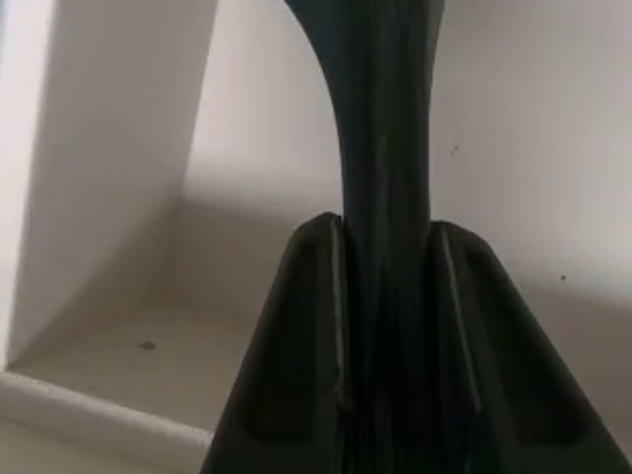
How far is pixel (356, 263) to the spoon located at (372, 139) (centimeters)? 2.1 cm
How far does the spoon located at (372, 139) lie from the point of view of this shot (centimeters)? 11.4 cm
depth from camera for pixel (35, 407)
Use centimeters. 23.2 cm
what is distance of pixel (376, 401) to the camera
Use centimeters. 10.3 cm
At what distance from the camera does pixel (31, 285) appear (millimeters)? 244 mm
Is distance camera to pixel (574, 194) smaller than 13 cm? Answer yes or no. no
